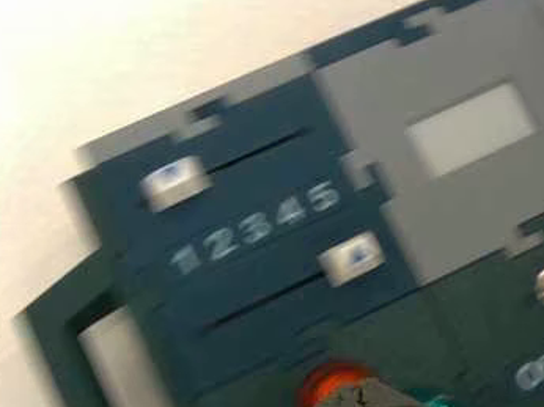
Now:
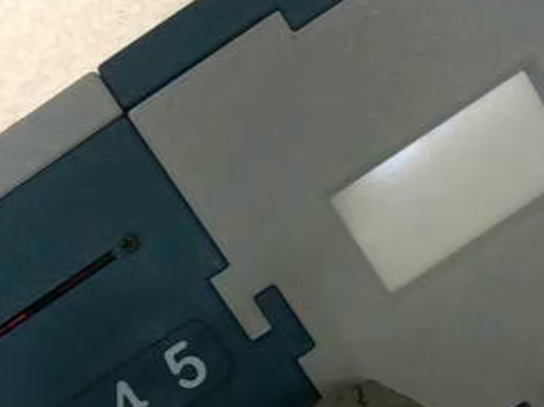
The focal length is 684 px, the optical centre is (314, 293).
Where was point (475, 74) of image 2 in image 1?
[485, 79]
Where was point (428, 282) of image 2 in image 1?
[455, 174]
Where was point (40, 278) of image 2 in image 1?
[257, 141]
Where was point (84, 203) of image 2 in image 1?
[286, 109]
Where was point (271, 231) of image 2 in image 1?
[376, 136]
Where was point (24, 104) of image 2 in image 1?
hidden
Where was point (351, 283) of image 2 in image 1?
[414, 168]
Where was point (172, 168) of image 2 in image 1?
[332, 99]
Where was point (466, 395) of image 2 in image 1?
[471, 237]
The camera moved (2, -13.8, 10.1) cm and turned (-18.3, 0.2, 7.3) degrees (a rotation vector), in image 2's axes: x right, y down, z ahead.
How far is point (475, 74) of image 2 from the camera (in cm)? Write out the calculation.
In image 1: (485, 79)
Lens distortion: small
With the camera's turn undone = (485, 79) rotated by (18.3, -0.2, -7.3) degrees = (464, -223)
Disparity in y = -223 - 74 = -297 px
Pixels from centre = -223 - 293 = -516 px
Depth = (focal length · move down - pixels from centre · move ahead) / disparity = (684 · (-13.8) - (-516) · 10.1) / (-297) = (-9439.2 - (-5211.6)) / (-297) = -4227.6 / (-297) = 14.2 cm
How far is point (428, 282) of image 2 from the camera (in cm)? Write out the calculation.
In image 1: (455, 174)
Lens distortion: small
With the camera's turn undone = (455, 174) rotated by (18.3, -0.2, -7.3) degrees = (436, -93)
Disparity in y = -93 - 282 = -375 px
Pixels from centre = -93 - 293 = -386 px
Depth = (focal length · move down - pixels from centre · move ahead) / disparity = (684 · (-13.8) - (-386) · 10.1) / (-375) = (-9439.2 - (-3898.6)) / (-375) = -5540.6 / (-375) = 14.8 cm
